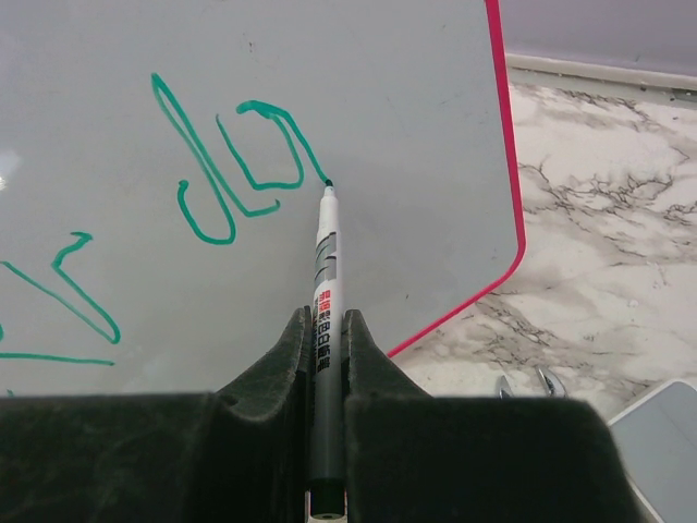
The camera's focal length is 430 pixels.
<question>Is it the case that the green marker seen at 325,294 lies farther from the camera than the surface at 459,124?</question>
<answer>No.</answer>
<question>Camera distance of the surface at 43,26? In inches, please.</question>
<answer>Estimated at 4.9 inches.</answer>
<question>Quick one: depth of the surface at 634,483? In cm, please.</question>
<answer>Its depth is about 23.6 centimetres.</answer>
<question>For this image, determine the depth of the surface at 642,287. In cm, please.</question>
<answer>It's 29.8 centimetres away.</answer>
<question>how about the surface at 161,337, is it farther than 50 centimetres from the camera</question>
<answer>No.</answer>
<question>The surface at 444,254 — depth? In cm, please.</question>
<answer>25.4 centimetres or so.</answer>
